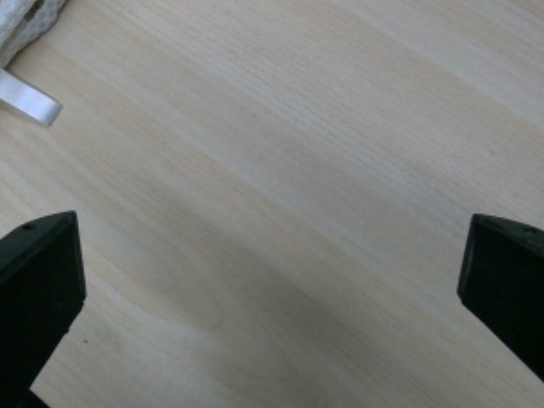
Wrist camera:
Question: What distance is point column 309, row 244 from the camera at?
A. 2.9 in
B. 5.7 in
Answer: B. 5.7 in

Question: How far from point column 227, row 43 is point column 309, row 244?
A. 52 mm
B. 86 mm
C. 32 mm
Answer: B. 86 mm

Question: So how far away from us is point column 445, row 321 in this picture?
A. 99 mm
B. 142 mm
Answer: B. 142 mm

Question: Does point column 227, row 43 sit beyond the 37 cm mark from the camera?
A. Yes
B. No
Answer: B. No

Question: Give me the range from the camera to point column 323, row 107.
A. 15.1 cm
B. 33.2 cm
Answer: A. 15.1 cm

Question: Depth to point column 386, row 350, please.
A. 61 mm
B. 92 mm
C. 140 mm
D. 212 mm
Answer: C. 140 mm

